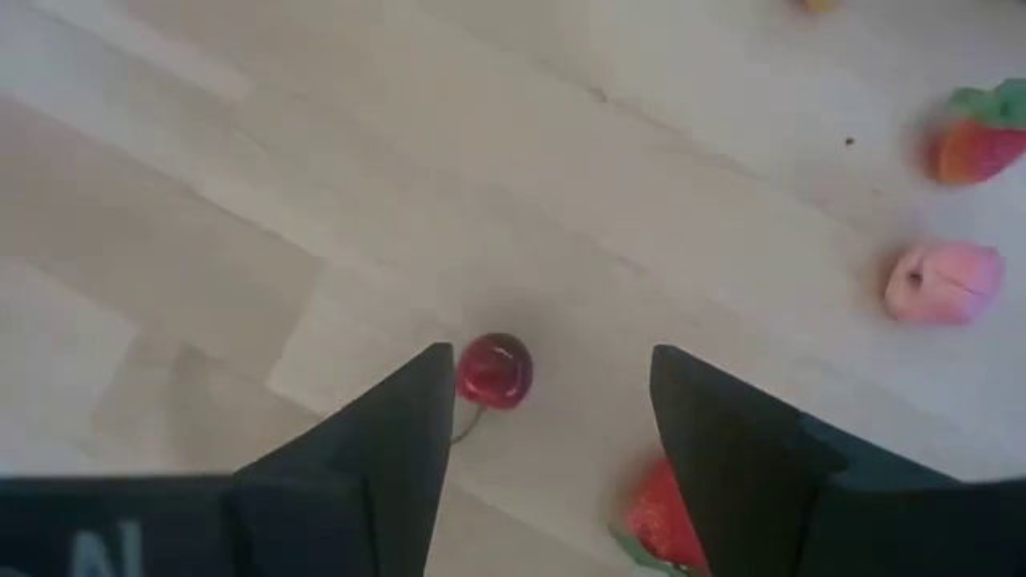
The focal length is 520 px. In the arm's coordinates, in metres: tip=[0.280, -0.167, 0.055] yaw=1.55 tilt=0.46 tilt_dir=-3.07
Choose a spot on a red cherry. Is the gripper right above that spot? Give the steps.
Red cherry: at (496, 371)
Going straight down, the gripper lands at: (555, 364)
Error right in the picture ≈ -0.018 m
Error up in the picture ≈ -0.001 m
Picture right, in the arm's axes = (cos(yaw), sin(yaw)) = (cos(1.55), sin(1.55)) = (0.021, 1.000)
Picture up, in the arm's axes = (-sin(yaw), cos(yaw)) = (-1.000, 0.021)
Move = error right × picture right + error up × picture up = -0.018 × (0.021, 1.000) + (-0.001) × (-1.000, 0.021) = (0.001, -0.018) m
Target = tip + move = (0.280, -0.167) + (0.001, -0.018) = (0.281, -0.185) m
Distance to move = √(0.001² + (-0.018)²) = 0.018 m
Lined up (within 0.02 m)? 0.018 < 0.02, so yes
